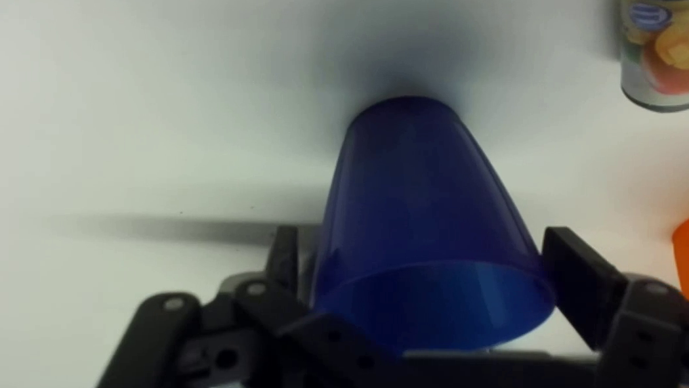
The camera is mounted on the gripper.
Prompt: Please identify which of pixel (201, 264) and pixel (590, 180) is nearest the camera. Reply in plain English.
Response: Between pixel (201, 264) and pixel (590, 180), the one more in the foreground is pixel (590, 180).

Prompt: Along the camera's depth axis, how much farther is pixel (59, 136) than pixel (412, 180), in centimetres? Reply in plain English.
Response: How much farther pixel (59, 136) is than pixel (412, 180) from the camera: 6 cm.

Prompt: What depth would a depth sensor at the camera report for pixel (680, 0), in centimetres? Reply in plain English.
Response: The camera is separated from pixel (680, 0) by 13 cm.

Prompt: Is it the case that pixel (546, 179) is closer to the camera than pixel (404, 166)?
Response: no

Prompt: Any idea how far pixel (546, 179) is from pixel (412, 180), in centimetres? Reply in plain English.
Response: Between pixel (546, 179) and pixel (412, 180), the distance is 12 cm.

